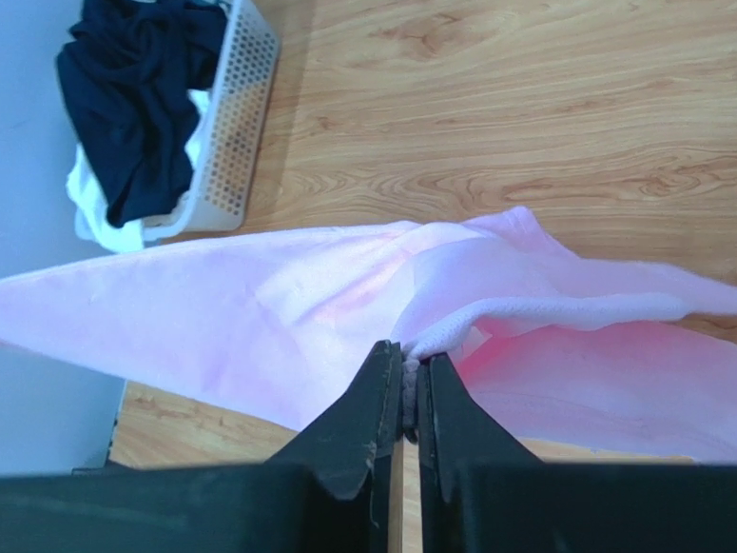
Length of the straight line joining the point at (123, 1) and the point at (172, 415)?
A. 27.0 centimeters
B. 53.4 centimeters
C. 105.6 centimeters
-> B
What's the spatial distance between the point at (645, 128) and the point at (13, 380)?
A. 84.5 centimeters
B. 598.8 centimeters
C. 162.3 centimeters
D. 311.7 centimeters
-> A
Guess how far the point at (33, 59) is from the lens.
A. 86.0 centimeters
B. 42.0 centimeters
C. 176.2 centimeters
-> A
